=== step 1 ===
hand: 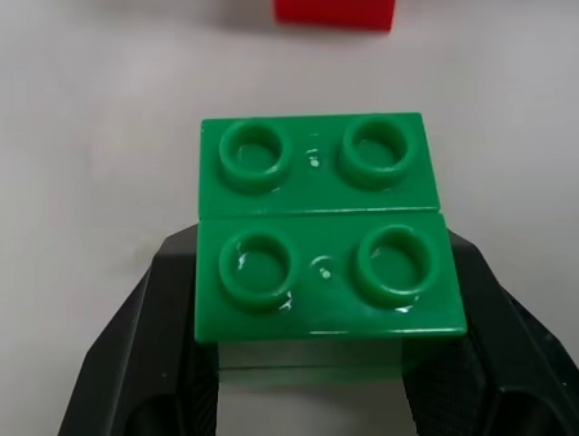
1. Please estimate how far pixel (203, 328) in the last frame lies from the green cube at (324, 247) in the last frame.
2 centimeters.
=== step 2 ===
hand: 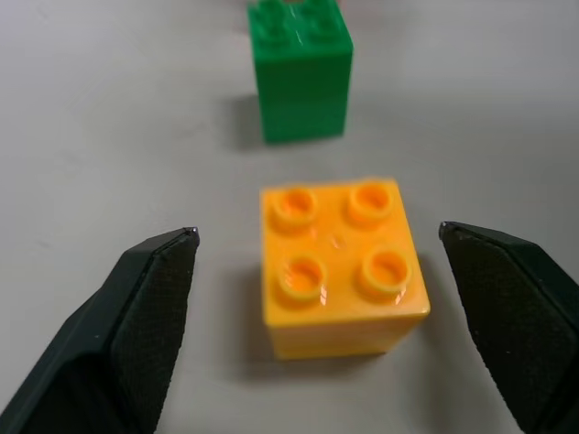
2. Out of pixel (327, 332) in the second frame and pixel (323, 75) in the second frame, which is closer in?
Pixel (327, 332) in the second frame.
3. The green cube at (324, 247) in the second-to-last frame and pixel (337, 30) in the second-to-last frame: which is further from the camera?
Pixel (337, 30) in the second-to-last frame.
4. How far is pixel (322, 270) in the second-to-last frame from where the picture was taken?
7 centimeters.
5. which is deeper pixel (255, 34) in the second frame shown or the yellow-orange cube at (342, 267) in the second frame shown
Pixel (255, 34) in the second frame shown.
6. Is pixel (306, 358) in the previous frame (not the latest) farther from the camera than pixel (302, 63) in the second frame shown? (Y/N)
N.
